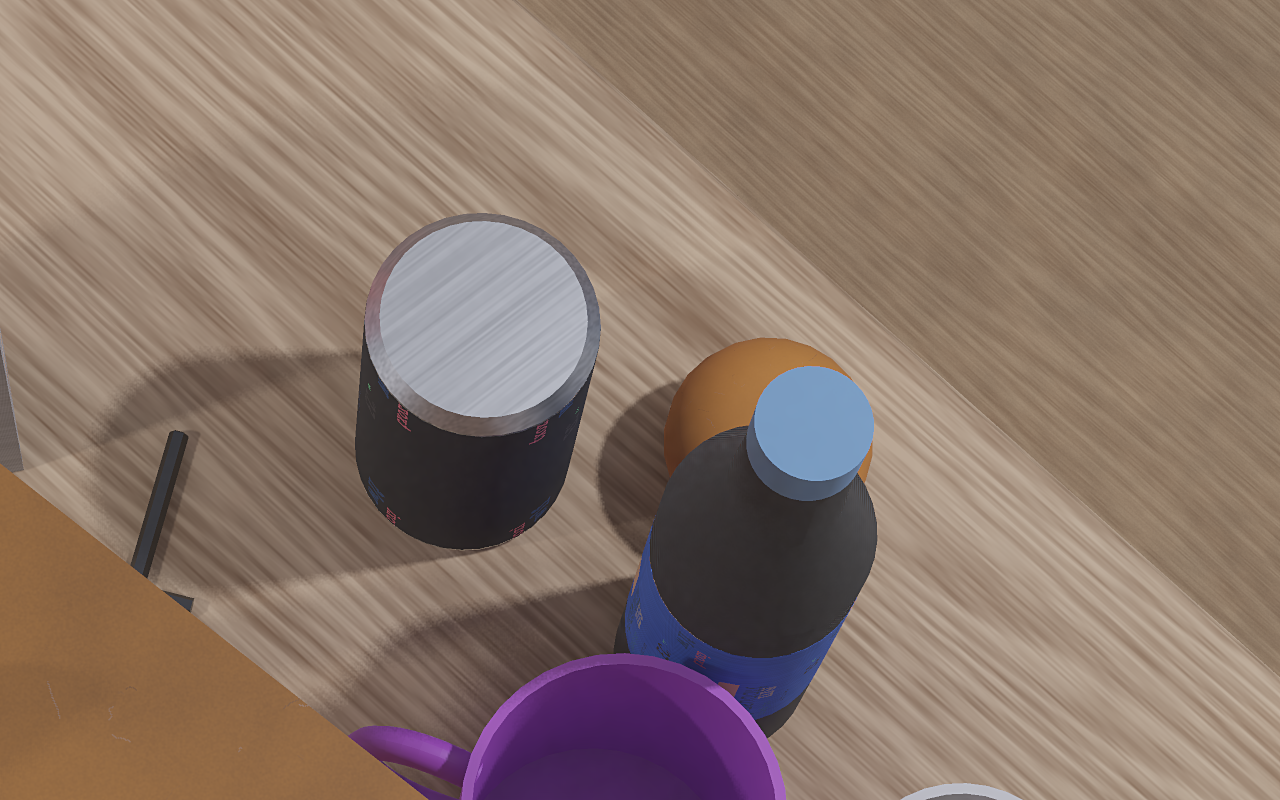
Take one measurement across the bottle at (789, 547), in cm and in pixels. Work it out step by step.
True span ≈ 5.9 cm
Opposite edges: (668, 481), (861, 587)
Apparent span = √((861 − 668)² + (587 − 481)²) = 220 px
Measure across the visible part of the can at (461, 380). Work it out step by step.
True span ≈ 6.5 cm
Opposite edges: (360, 370), (587, 393)
Apparent span = √((587 − 360)² + (393 − 370)²) = 228 px
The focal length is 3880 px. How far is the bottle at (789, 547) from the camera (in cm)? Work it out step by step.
Depth = focal length × true span / apparent span = 3880 × 5.9 / 220 = 104.1 cm
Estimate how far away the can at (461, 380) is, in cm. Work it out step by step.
Depth = focal length × true span / apparent span = 3880 × 6.5 / 228 = 110.6 cm
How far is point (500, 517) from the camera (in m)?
1.151
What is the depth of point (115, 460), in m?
1.182
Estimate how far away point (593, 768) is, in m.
1.161
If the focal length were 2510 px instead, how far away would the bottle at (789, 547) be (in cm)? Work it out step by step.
Depth = focal length × true span / apparent span = 2510 × 5.9 / 220 = 67.3 cm
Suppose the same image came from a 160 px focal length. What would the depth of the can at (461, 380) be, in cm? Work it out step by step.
Depth = focal length × true span / apparent span = 160 × 6.5 / 228 = 4.6 cm
